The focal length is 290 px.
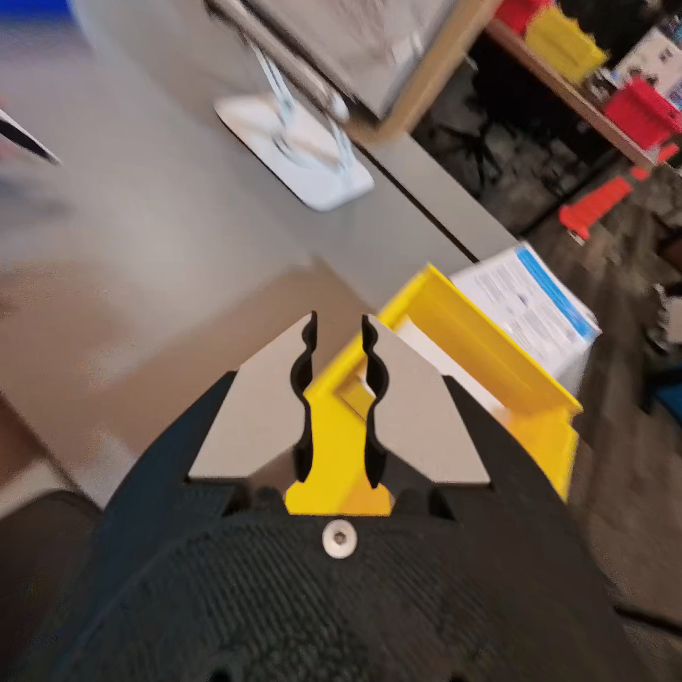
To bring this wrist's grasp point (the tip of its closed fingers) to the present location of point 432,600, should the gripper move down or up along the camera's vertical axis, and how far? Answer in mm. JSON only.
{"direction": "down", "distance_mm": 53}

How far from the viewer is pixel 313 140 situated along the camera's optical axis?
0.478m

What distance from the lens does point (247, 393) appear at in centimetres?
8.5

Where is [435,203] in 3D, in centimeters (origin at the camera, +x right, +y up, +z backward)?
(18.1, 26.4, -54.9)

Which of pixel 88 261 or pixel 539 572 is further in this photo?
pixel 88 261

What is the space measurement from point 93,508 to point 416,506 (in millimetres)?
250

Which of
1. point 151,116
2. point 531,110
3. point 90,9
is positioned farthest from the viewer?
point 531,110

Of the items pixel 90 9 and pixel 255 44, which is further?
pixel 90 9

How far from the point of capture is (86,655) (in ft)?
0.126

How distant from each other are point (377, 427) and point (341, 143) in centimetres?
45.7

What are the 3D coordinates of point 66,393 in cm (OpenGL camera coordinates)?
(-22.5, -4.3, -23.5)

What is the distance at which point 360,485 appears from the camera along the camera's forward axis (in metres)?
0.284

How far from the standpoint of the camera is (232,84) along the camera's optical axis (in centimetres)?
47.7

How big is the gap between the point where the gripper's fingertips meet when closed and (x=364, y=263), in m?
0.285

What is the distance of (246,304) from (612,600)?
5.879ft

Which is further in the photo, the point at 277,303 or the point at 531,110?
the point at 531,110

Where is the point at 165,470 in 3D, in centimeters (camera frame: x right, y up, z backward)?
(-4.0, -2.9, -6.4)

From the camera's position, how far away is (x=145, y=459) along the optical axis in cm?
6.7

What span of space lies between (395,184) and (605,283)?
267.5cm

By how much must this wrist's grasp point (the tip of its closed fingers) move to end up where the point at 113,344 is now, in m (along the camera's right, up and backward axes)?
(-0.207, -0.018, -0.109)

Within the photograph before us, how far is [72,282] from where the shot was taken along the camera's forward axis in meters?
0.270

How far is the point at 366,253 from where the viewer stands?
42.9 cm

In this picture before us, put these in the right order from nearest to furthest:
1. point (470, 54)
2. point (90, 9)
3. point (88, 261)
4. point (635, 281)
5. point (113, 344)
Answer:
point (113, 344), point (88, 261), point (90, 9), point (470, 54), point (635, 281)

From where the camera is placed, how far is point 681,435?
5.825 feet

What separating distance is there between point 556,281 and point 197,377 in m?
0.675

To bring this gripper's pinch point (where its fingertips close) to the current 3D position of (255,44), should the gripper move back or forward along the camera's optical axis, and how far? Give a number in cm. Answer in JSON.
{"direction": "forward", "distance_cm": 16.8}

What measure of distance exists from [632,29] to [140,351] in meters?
2.883
